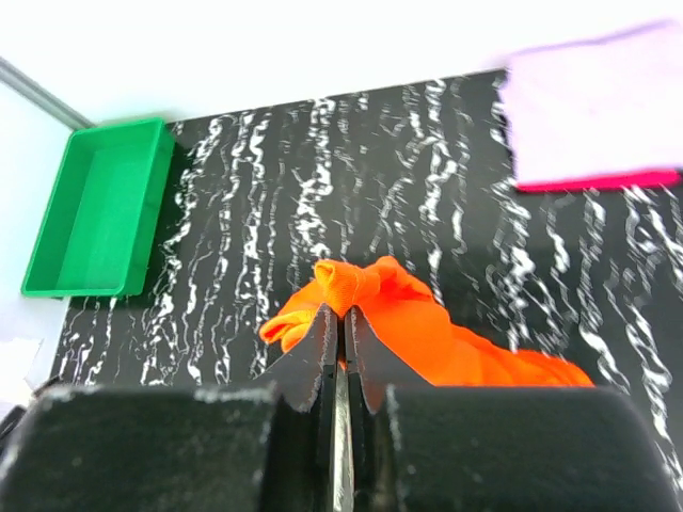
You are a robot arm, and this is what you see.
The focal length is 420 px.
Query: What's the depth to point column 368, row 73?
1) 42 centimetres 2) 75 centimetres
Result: 2) 75 centimetres
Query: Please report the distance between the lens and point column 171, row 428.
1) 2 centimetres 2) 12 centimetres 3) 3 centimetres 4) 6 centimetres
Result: 3) 3 centimetres
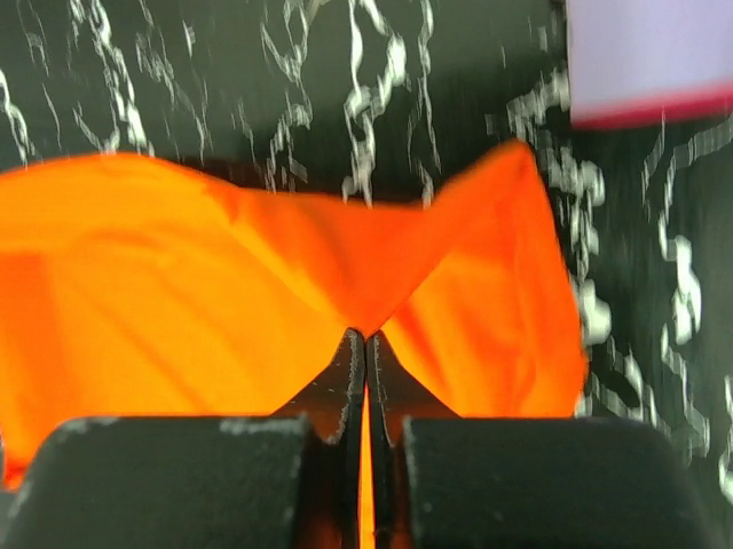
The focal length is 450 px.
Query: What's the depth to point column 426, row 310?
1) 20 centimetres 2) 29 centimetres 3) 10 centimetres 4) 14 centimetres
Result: 2) 29 centimetres
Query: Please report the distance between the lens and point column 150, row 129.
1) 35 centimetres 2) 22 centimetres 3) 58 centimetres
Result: 1) 35 centimetres
